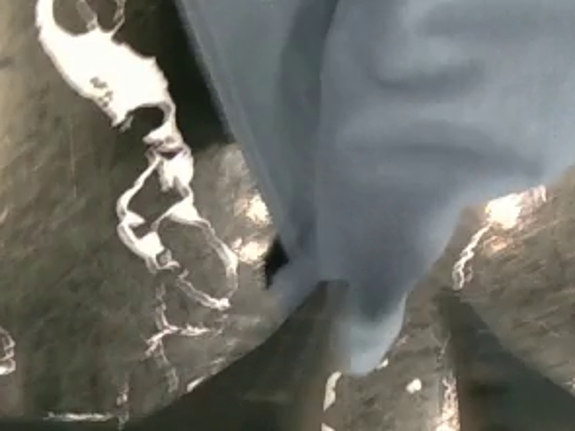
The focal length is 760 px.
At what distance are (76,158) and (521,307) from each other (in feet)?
0.440

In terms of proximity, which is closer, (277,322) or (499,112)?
(499,112)

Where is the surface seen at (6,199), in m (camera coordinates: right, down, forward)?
(-0.062, -0.004, 0.180)

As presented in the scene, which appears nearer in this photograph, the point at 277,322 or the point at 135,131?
the point at 135,131

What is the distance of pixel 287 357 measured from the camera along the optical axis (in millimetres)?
103

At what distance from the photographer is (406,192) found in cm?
16.3

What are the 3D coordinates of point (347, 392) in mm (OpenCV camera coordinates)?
(18, 53, 227)

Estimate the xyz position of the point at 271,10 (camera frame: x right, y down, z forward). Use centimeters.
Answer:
(-0.3, -4.3, 16.0)

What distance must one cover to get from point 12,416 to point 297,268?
8.3 centimetres

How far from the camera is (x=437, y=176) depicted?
0.535 feet

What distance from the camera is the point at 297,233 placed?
0.605 feet

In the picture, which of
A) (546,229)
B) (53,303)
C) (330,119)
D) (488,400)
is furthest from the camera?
(546,229)

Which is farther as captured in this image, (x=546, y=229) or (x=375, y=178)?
(x=546, y=229)

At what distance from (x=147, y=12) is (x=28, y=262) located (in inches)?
2.57

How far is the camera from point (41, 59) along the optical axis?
16.7cm

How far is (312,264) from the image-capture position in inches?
7.06

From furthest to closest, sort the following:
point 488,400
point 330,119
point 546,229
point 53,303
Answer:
point 546,229 → point 53,303 → point 330,119 → point 488,400

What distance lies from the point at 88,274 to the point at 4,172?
31 millimetres

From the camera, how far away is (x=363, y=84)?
0.157 meters

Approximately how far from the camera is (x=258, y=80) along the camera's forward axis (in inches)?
6.52

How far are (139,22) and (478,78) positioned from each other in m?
0.074

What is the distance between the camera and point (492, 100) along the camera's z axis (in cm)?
16.1

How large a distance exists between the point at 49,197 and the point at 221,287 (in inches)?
1.87
